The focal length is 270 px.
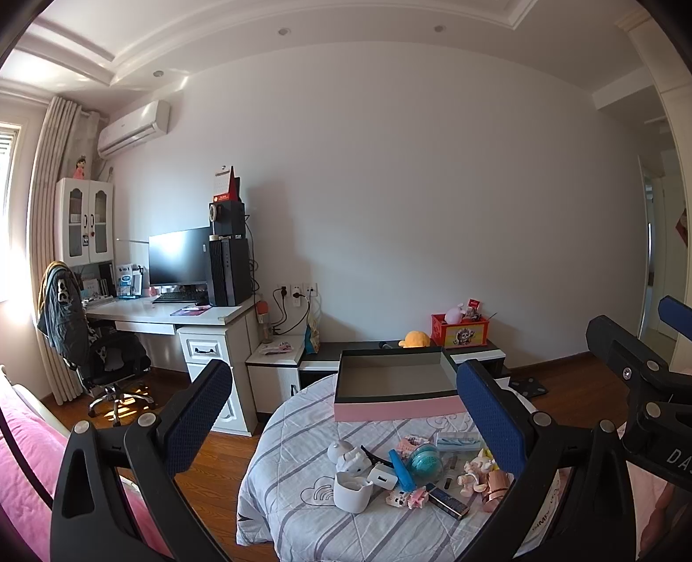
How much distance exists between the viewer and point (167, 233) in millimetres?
1540

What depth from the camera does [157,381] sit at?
5.859 feet

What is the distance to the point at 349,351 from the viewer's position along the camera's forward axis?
0.72m

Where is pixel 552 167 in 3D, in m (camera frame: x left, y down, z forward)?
(-1.646, -0.903, 1.551)

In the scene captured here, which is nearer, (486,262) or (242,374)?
(242,374)

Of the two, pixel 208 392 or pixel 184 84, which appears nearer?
pixel 208 392

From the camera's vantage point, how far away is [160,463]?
0.04 metres

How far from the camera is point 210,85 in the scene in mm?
1546

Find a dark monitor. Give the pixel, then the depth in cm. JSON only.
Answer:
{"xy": [179, 257], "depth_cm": 155.6}

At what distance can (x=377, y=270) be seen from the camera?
5.560 feet

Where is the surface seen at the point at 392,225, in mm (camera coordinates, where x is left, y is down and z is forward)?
(-289, -348, 1658)

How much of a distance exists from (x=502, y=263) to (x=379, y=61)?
171.9cm

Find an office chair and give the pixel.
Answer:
(98, 354)

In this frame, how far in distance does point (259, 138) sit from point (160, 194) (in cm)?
90.5

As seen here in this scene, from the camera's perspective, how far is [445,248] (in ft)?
5.46

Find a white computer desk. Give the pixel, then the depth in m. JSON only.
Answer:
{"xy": [171, 320], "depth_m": 1.214}

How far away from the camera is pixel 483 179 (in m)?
1.60

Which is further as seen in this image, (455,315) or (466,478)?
(455,315)

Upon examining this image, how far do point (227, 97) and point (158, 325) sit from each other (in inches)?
65.90

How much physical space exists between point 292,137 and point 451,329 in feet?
5.20
